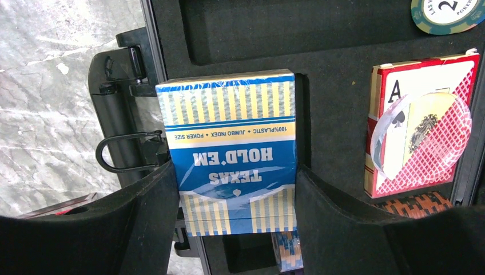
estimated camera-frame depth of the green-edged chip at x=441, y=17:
15.3cm
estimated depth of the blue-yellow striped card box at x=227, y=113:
11.7cm
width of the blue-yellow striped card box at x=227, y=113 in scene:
6.3cm
